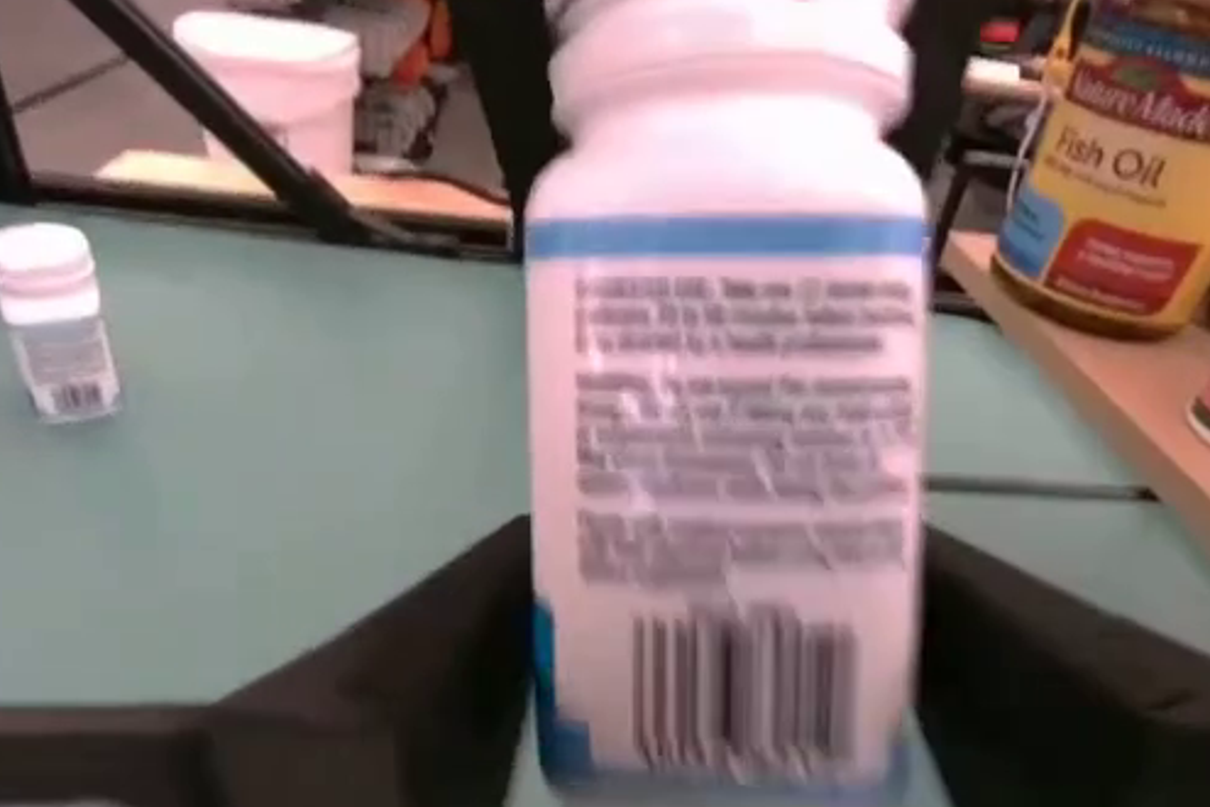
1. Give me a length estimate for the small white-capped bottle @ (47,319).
approximately 93 mm
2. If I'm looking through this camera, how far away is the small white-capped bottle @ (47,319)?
approximately 346 mm
